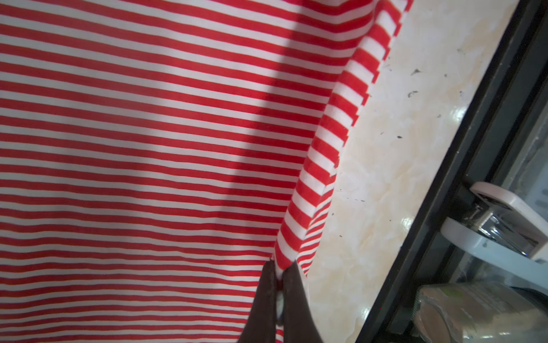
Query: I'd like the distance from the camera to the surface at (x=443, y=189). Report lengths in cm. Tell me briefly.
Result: Depth: 16.4 centimetres.
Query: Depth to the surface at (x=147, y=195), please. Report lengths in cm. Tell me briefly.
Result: Maybe 13.2 centimetres.
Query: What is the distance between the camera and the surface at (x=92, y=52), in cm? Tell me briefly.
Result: Maybe 11.1 centimetres.
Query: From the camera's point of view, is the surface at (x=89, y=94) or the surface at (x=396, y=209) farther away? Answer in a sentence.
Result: That would be the surface at (x=396, y=209).
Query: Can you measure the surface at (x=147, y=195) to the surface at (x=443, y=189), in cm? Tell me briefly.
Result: Approximately 23.4 centimetres.
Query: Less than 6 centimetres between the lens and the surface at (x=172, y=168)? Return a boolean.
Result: false
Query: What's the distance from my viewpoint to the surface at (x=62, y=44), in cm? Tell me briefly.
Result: 10.9 centimetres, roughly.
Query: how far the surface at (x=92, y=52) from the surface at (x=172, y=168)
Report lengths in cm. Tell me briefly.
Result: Around 7.5 centimetres.
